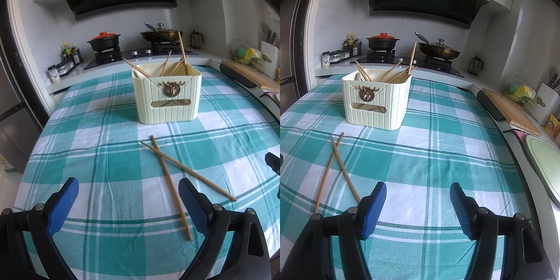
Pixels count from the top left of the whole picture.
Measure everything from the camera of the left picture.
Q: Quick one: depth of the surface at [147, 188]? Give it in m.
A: 0.22 meters
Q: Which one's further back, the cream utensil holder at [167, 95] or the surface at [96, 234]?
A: the cream utensil holder at [167, 95]
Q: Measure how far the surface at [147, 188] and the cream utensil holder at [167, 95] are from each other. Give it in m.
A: 0.20 meters
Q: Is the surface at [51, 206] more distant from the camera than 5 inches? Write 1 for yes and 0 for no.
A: 0
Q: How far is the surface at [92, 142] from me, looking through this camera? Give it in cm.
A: 32 centimeters
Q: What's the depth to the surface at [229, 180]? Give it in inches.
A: 8 inches
